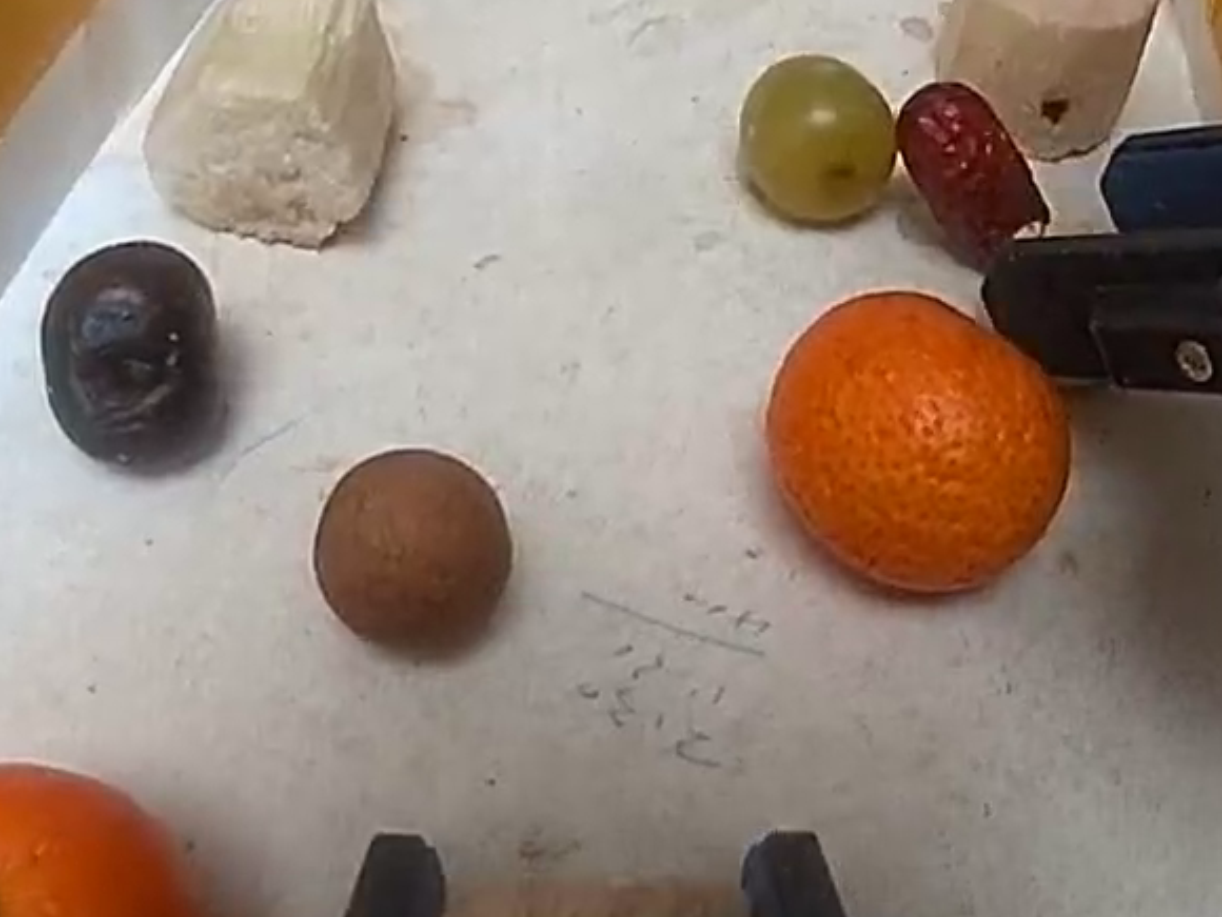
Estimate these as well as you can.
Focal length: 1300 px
1. If a strip of tape covers one side edge of the picture far enough to hide the pale sugarcane chunk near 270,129 but not the green grape near 820,138, which edge is it on: left or right?
Left
2. Pushing the red date over toward the pale sugarcane chunk: left or right, camera view?
Left
3. Scanning the photo from its right edge to its left, does the centre come after or before the green grape near 820,138?
After
4. If this image were split down the middle into two tiles, which tile would lack the red date, right or left?
Left
